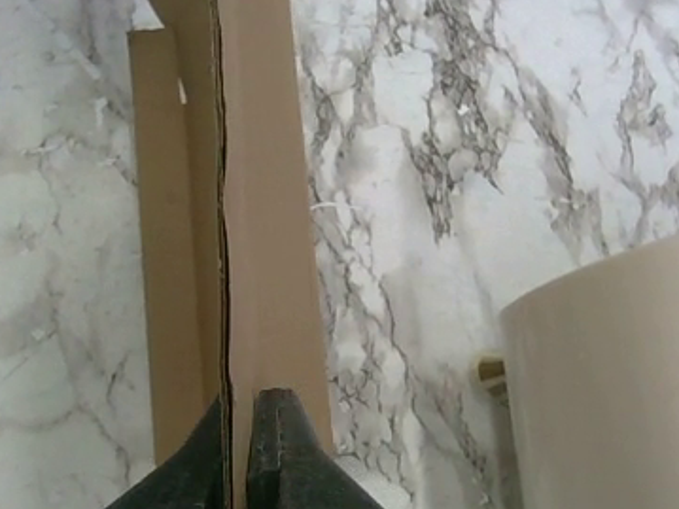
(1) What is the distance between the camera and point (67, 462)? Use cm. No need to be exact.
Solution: Close to 36 centimeters.
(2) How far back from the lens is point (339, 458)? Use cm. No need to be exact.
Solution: Maybe 40 centimeters.
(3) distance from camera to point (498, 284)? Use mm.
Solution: Point (498, 284) sits about 459 millimeters away.
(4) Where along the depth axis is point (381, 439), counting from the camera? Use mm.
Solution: 410 millimeters from the camera.
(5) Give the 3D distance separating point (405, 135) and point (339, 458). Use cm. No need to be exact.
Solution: Close to 20 centimeters.
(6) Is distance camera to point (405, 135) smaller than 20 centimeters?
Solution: no
